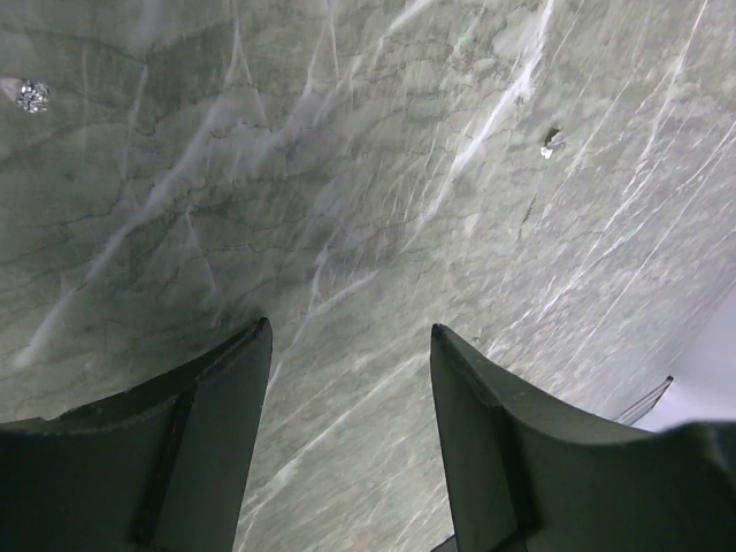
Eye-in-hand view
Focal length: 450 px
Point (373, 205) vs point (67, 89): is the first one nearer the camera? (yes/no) no
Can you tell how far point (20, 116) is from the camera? The camera is separated from point (20, 116) by 0.085 m.
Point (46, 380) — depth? Seen from the camera, point (46, 380) lies at a depth of 0.117 m.
